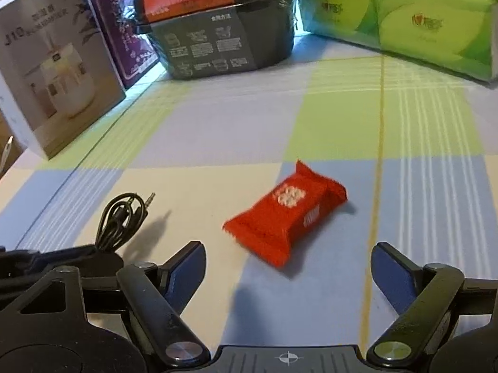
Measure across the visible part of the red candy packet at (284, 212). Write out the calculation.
Physical span ~ 6.1 cm
Endpoints: (249, 249), (321, 175)
Span in the image = sqrt((321 - 249)**2 + (249 - 175)**2) = 103 px
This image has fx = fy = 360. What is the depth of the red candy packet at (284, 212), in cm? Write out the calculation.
Distance from the camera = focal length * physical span / span in the image = 360 * 6.1 / 103 = 21.3 cm
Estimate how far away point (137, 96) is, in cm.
40.7
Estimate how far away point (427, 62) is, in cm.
32.8
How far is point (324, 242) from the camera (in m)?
0.197
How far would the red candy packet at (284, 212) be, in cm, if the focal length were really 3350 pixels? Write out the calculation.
Distance from the camera = focal length * physical span / span in the image = 3350 * 6.1 / 103 = 198.4 cm
